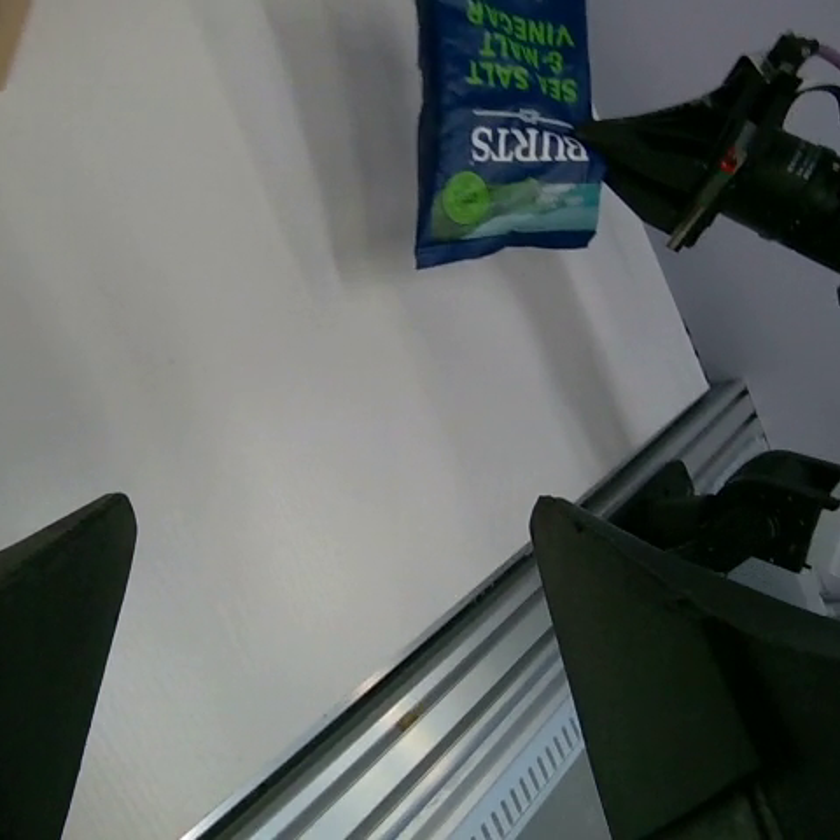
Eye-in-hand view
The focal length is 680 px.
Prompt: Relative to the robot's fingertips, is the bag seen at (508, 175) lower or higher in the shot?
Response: higher

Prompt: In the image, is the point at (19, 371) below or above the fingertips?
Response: above

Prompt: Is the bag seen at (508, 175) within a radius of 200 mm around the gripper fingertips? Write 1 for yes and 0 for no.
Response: 0

